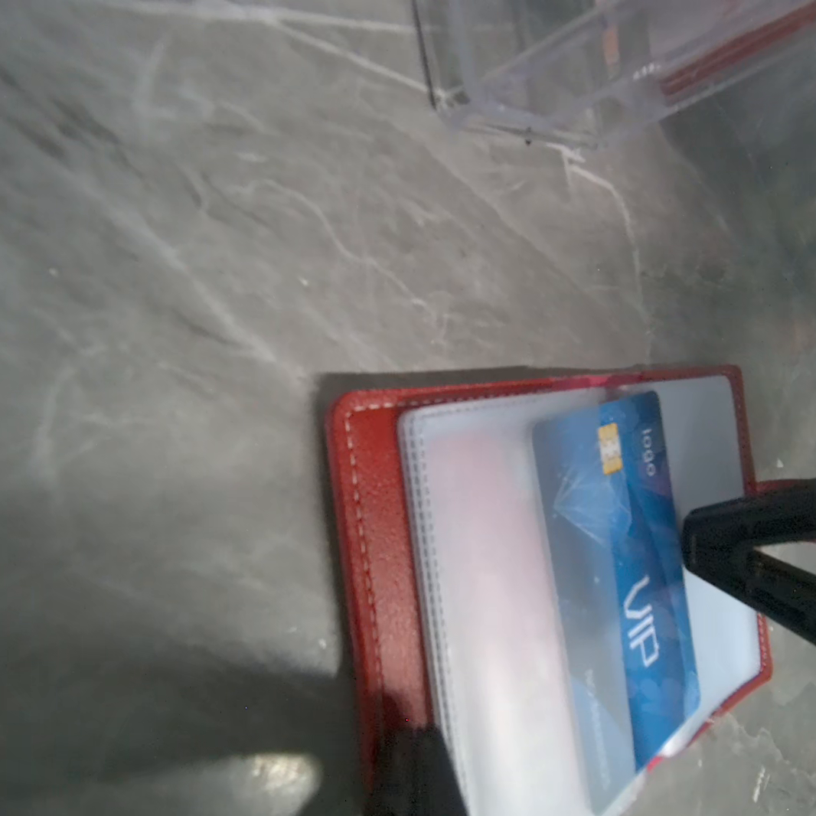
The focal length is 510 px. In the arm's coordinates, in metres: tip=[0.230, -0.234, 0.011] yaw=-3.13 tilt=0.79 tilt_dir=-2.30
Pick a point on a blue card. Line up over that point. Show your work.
Blue card: at (644, 572)
Spot straight below the gripper: (395, 745)
Error right in the picture ≈ 0.069 m
Error up in the picture ≈ 0.027 m
Picture right, in the arm's axes = (cos(yaw), sin(yaw)) = (cos(-3.13), sin(-3.13)) = (-1.000, -0.012)
Picture up, in the arm's axes = (-sin(yaw), cos(yaw)) = (0.012, -1.000)
Move = error right × picture right + error up × picture up = 0.069 × (-1.000, -0.012) + 0.027 × (0.012, -1.000) = (-0.069, -0.028) m
New position = tip + move = (0.230, -0.234) + (-0.069, -0.028) = (0.161, -0.262) m
Length of the move = √((-0.069)² + (-0.028)²) = 0.074 m
Already lined up (within 0.02 m)? 0.074 ≥ 0.02, so no
